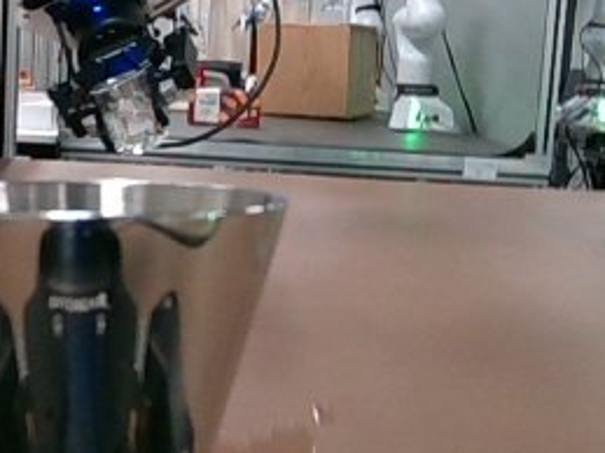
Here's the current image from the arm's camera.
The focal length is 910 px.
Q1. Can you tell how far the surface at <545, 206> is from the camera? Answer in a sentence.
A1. The surface at <545, 206> has a depth from the camera of 145.9 cm.

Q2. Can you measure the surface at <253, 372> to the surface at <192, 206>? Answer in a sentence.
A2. The segment joining the surface at <253, 372> and the surface at <192, 206> has a length of 50.2 cm.

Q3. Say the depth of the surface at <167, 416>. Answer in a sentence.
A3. From the look of it, the surface at <167, 416> is 10.3 cm from the camera.

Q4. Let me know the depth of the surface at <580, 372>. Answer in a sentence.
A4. The camera sees the surface at <580, 372> at a depth of 66.2 cm.

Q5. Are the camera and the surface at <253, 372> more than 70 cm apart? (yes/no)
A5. No

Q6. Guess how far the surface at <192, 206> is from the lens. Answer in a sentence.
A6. The photo places the surface at <192, 206> at a depth of 10.3 cm.

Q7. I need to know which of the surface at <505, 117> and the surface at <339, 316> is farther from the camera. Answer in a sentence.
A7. Of the surface at <505, 117> and the surface at <339, 316>, the more distant from the viewpoint is the surface at <505, 117>.

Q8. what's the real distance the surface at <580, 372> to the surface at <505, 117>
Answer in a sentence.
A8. The vector from the surface at <580, 372> to the surface at <505, 117> has a length of 203.5 cm.

